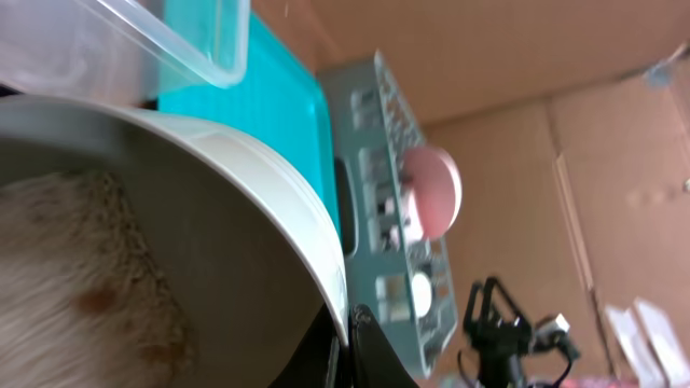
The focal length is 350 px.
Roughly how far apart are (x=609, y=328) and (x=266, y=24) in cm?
104.9

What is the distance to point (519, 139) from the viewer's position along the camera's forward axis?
1.067 metres

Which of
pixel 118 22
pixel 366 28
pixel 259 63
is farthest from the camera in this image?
pixel 366 28

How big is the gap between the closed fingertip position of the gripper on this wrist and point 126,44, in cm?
13.5

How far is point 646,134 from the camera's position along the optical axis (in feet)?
3.082

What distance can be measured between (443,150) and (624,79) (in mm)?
531

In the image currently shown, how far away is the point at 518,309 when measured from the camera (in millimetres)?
456

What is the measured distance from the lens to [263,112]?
0.393 meters

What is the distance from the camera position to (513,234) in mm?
1019

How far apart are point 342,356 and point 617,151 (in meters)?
1.172

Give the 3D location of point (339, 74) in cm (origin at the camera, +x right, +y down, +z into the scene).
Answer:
(-1.1, -19.8, 57.5)

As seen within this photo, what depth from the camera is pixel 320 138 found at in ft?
1.730

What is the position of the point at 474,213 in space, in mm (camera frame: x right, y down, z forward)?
(395, 57, 1074)

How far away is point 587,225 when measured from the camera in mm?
951

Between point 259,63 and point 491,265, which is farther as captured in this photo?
point 491,265

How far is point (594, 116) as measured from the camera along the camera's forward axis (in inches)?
39.25

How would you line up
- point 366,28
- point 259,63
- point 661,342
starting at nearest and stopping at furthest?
point 259,63
point 366,28
point 661,342

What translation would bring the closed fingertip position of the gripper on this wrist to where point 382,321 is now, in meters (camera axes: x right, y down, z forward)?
(0.050, 0.137, 0.378)

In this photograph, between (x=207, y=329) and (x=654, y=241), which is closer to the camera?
(x=207, y=329)

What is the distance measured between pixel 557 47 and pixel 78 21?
959 mm

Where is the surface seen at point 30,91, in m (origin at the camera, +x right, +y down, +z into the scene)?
(-0.148, -0.049, 0.163)

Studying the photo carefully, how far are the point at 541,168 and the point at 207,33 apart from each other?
3.484 feet

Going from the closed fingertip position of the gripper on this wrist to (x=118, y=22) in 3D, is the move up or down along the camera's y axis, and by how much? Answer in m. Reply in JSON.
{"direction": "up", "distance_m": 0.097}

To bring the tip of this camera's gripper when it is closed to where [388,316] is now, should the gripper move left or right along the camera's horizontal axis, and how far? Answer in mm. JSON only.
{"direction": "right", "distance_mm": 58}

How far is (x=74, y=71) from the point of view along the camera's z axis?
0.508 ft

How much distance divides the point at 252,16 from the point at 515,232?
3.031ft

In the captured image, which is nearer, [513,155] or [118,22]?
[118,22]
